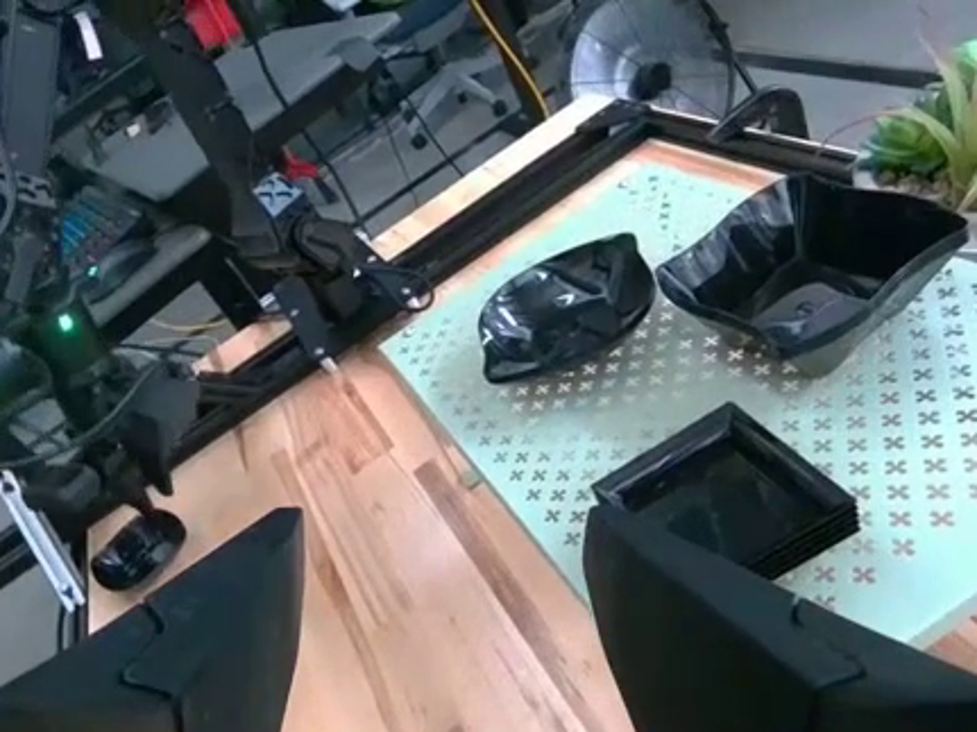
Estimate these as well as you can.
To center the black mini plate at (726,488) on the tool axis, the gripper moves 110 mm to the right and 62 mm down.
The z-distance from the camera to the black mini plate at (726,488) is 260 mm.
